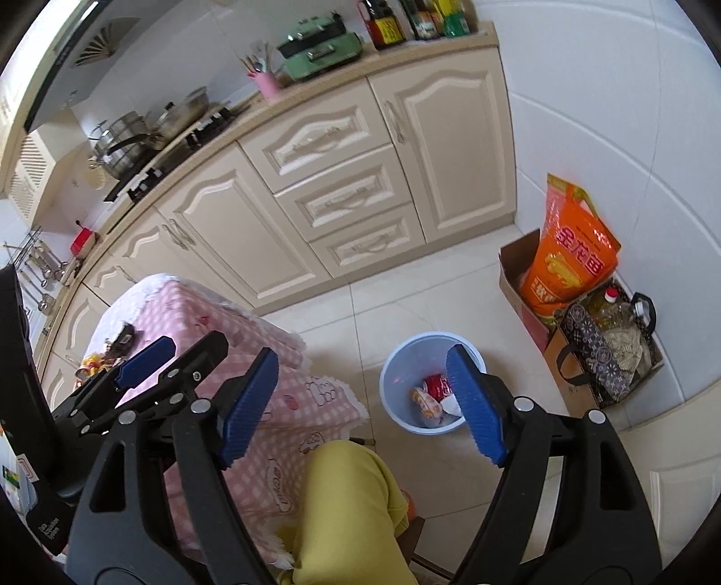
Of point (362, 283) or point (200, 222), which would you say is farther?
point (362, 283)

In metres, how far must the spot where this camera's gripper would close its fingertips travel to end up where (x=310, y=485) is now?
0.296

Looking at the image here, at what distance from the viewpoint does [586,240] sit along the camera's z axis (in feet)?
1.741

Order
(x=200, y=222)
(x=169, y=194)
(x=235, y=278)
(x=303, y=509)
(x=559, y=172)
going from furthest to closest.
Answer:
(x=235, y=278) → (x=200, y=222) → (x=169, y=194) → (x=559, y=172) → (x=303, y=509)

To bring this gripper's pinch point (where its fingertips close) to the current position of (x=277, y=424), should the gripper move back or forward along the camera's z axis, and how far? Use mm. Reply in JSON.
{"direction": "forward", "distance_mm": 208}

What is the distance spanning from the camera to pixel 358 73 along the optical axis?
0.586 meters

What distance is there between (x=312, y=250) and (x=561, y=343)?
867 mm

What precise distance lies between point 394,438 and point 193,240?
0.972 m

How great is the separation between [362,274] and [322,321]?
25.6 centimetres

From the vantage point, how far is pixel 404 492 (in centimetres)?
61.4

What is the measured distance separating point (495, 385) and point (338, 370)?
3.115 feet

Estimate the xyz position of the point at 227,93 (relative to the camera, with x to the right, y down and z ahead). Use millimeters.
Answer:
(-618, -841, 960)

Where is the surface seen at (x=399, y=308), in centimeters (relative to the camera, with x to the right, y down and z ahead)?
(14.1, 11.9, 104.5)

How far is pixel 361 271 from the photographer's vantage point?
1.146 metres

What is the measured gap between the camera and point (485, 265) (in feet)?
3.318

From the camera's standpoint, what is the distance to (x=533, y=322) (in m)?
0.671

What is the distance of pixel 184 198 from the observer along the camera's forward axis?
0.764 m

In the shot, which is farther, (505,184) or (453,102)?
(505,184)

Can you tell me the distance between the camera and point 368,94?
0.638 metres

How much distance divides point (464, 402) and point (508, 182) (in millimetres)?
1028

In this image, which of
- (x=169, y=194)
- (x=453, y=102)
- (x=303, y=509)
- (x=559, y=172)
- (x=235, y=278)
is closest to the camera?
(x=303, y=509)

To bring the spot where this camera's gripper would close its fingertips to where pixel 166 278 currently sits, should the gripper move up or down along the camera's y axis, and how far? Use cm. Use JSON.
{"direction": "up", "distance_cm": 3.3}

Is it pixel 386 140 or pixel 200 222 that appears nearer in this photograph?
pixel 386 140

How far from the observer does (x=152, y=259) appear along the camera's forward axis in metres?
0.909

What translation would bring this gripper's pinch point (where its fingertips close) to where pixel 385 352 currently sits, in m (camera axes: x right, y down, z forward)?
(0.081, 0.227, 0.823)

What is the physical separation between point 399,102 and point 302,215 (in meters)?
0.478

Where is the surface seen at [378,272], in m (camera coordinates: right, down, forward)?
(0.066, -0.017, 1.172)
